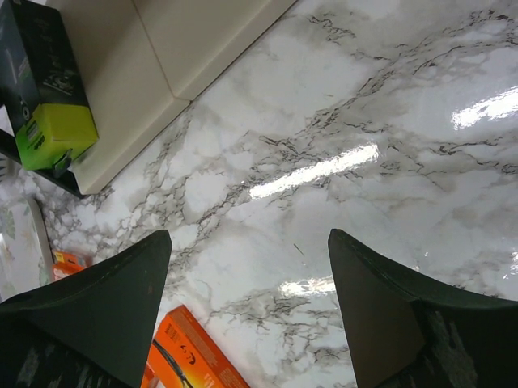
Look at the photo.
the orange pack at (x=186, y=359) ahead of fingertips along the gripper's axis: 0.010 m
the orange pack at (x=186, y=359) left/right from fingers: 0.081 m to the left
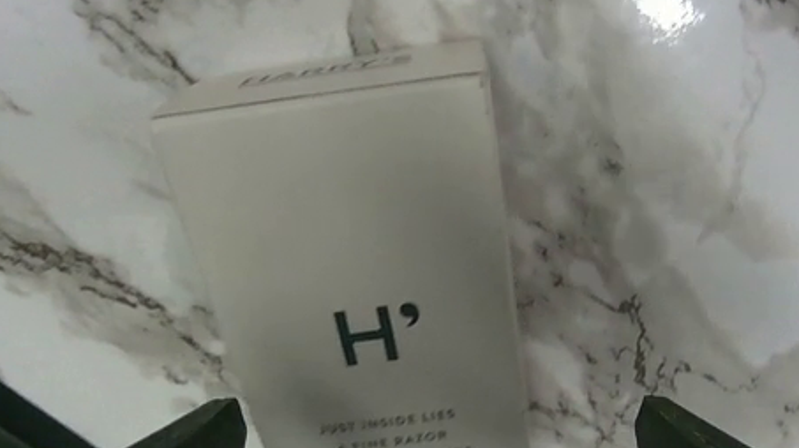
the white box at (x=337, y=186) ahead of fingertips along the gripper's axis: 0.011 m
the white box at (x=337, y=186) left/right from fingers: 0.015 m to the left
